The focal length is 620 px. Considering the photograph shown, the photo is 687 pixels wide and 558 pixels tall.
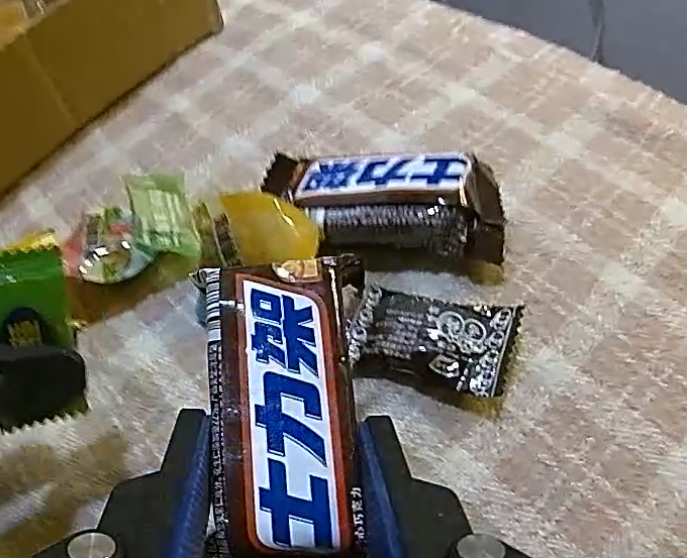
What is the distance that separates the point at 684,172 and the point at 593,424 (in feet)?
0.339

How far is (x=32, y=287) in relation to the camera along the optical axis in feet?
0.436

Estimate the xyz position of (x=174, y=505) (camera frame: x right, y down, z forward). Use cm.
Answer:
(-2.5, 3.4, 8.8)

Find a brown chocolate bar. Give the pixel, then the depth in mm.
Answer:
(286, 419), 112 mm

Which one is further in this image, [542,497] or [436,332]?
[436,332]

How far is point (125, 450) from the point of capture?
0.563ft

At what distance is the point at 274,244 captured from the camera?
176 mm

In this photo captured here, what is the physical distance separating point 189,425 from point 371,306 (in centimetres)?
8.2

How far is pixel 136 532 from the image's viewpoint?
0.270 feet

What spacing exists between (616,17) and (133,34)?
0.564 m

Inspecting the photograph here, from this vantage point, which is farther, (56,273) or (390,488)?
(56,273)

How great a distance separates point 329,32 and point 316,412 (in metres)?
0.216

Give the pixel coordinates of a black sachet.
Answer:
(439, 343)

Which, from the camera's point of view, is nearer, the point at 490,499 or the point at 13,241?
the point at 490,499

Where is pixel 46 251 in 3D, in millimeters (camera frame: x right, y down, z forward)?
(-69, -6, 135)

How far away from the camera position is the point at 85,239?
0.198 m

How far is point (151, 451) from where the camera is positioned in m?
0.171

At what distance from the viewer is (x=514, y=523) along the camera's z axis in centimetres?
14.4

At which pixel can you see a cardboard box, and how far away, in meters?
(31, 102), 0.235 meters

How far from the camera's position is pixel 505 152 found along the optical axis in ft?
0.710
